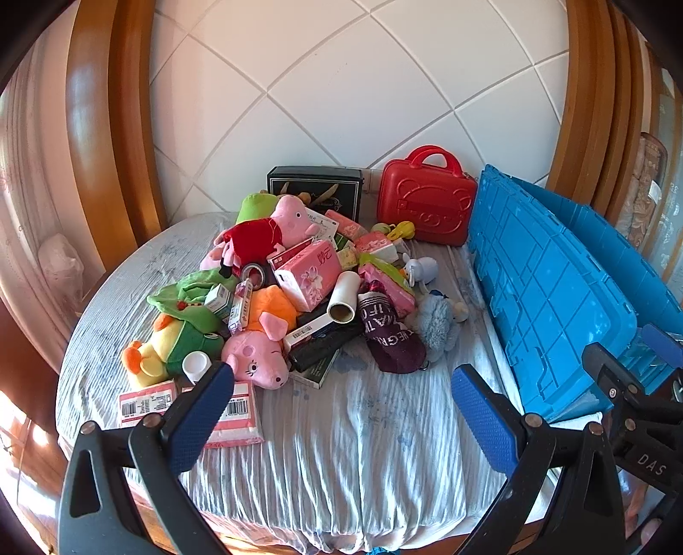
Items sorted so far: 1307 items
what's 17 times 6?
102
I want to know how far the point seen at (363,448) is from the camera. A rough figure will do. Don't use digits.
thirty-three centimetres
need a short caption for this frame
A pile of plush toys and small boxes on a cloth-covered table beside a blue crate.
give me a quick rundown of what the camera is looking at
A table covered with a pale, wrinkled cloth holds a heap of plush toys, small boxes and other odds and ends. A red case stands behind the heap and a large blue plastic crate is on the right. Gripper fingers with blue pads reach in from the bottom, and there's a white tiled wall at the back.
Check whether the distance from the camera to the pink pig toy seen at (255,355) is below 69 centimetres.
yes
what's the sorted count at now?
1307 items
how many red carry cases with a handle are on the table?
There is one red case with a handle.
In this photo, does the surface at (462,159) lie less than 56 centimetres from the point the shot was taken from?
no
